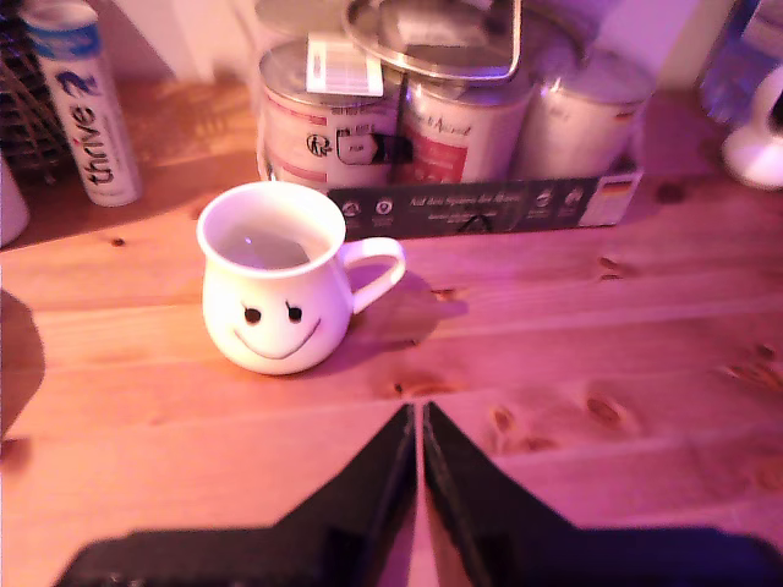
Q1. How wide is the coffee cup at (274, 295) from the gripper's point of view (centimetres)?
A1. 11.1 centimetres

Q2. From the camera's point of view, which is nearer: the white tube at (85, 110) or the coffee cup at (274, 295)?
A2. The coffee cup

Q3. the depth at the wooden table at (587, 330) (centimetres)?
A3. 40.1 centimetres

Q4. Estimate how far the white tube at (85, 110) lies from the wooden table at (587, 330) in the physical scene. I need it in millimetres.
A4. 384 millimetres

